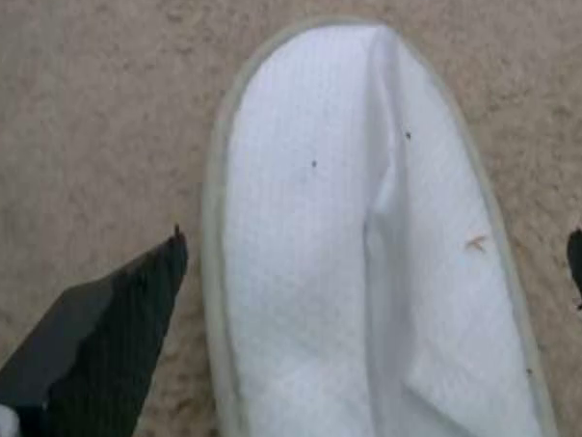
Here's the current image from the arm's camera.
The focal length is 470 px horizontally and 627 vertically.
white slipper pixel: (369, 290)
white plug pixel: White plug not visible
camera-to-spot at (90, 185) distance: 19.9 cm
the spot at (306, 73) camera distance: 19.0 cm
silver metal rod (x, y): Not in frame
